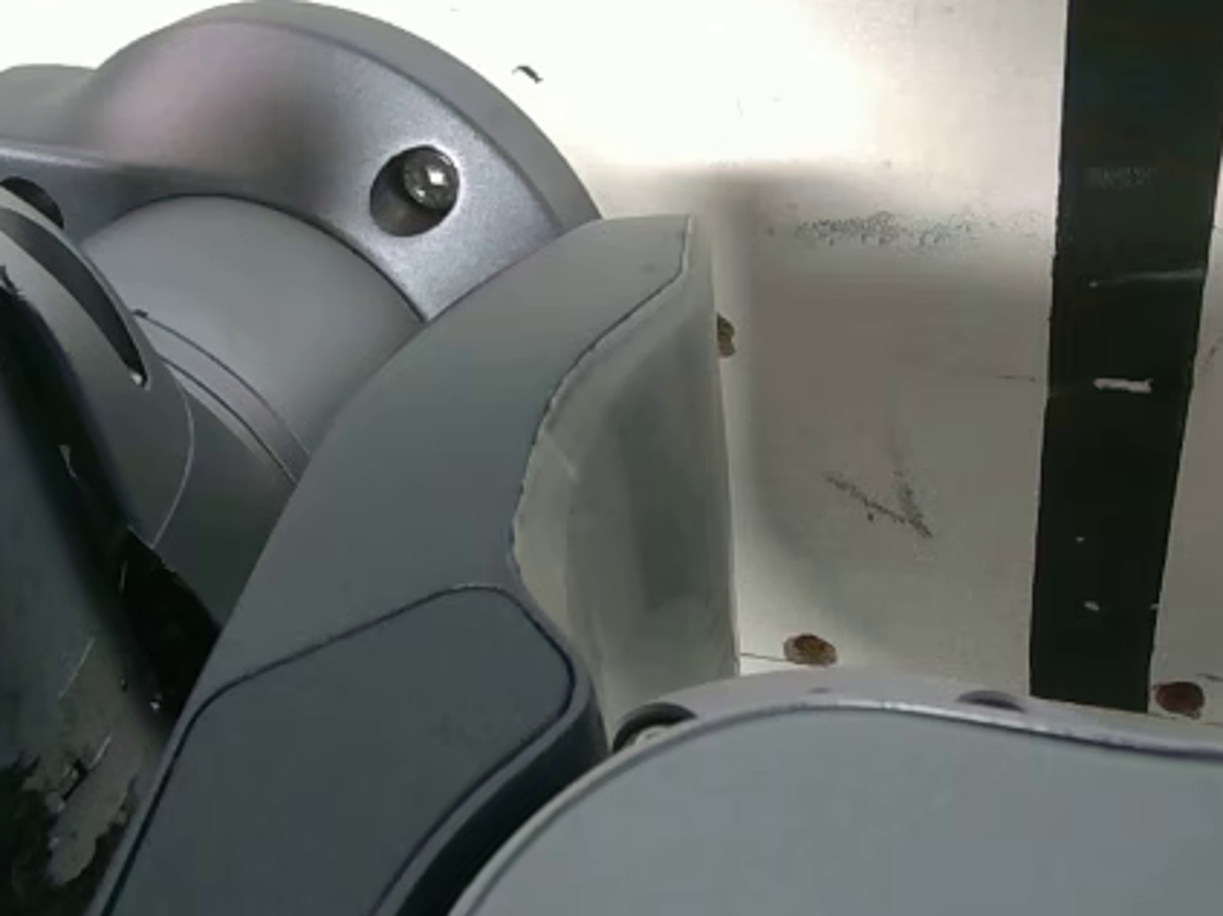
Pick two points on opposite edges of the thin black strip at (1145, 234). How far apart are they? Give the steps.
True span ≈ 1.9 cm
Edges: (1060, 223), (1206, 242)
Span in pixels = √((1206 − 1060)² + (242 − 223)²) = 147 px
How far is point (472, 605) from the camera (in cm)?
7.3
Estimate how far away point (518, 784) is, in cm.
6.3
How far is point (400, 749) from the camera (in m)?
0.065
